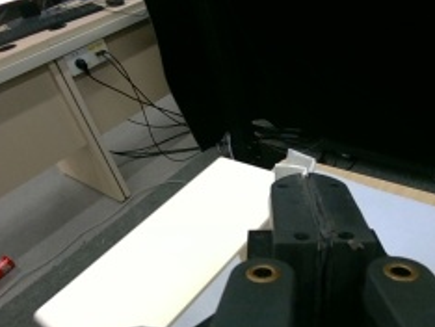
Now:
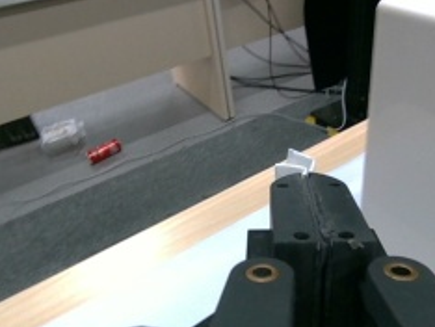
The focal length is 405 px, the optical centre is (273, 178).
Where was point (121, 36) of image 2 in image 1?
out of view
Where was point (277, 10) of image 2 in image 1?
[140, 85]
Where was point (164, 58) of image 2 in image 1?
[35, 162]
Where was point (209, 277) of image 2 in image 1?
out of view
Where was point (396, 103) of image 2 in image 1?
out of view
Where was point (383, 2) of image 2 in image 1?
[38, 312]
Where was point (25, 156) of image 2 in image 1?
out of view
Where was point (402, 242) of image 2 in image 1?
out of view
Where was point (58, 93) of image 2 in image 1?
out of view
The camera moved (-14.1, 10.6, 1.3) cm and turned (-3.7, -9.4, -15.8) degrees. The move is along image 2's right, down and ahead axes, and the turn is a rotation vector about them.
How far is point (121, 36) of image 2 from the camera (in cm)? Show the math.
Same point in image 1: out of view, so can't triangulate
Depth by eye ≈ 142.0 cm
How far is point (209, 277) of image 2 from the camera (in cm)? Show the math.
Same point in image 1: out of view, so can't triangulate
Depth by eye ≈ 38.3 cm
